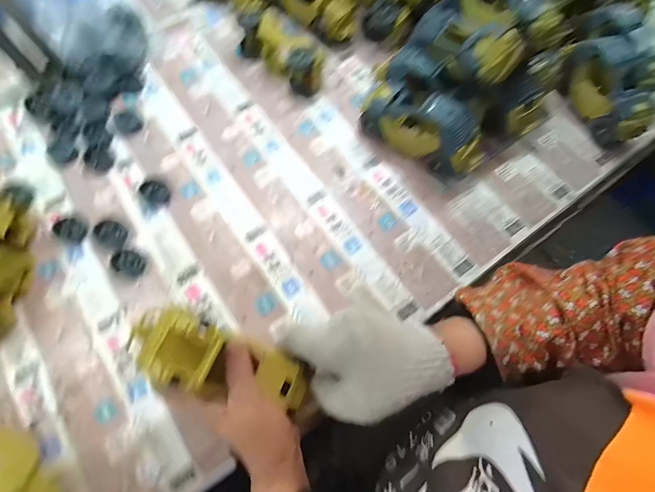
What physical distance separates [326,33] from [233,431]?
1.885 feet

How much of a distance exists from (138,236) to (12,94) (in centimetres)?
32.4

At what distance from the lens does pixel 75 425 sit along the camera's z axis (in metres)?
0.362

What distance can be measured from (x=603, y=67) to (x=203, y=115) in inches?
21.72

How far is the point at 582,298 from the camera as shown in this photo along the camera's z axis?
0.303 meters

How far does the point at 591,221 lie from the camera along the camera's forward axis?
128.4cm

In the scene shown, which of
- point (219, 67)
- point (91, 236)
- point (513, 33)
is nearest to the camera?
point (513, 33)

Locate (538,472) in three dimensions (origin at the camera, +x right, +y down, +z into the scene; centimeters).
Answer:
(13.3, 14.3, 21.7)

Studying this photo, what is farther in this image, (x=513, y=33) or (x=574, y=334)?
(x=513, y=33)

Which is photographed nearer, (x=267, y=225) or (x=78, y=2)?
(x=267, y=225)

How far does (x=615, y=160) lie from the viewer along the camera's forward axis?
1.683 ft

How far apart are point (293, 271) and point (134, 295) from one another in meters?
0.190

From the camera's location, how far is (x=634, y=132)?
0.495 meters

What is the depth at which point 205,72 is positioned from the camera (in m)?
0.545

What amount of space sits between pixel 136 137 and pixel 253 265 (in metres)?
0.262

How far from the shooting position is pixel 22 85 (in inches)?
20.19

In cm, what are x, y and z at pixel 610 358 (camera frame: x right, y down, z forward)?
(24.7, 9.8, 30.1)

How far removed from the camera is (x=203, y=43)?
0.557m

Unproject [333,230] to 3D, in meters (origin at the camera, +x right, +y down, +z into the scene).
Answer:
(0.008, -0.020, 0.455)

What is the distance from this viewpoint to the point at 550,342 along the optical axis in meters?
0.297

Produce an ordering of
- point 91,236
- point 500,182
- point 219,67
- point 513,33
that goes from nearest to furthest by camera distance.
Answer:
point 513,33, point 91,236, point 500,182, point 219,67

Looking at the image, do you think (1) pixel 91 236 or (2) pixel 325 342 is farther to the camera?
(1) pixel 91 236

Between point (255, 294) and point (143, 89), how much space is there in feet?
1.218
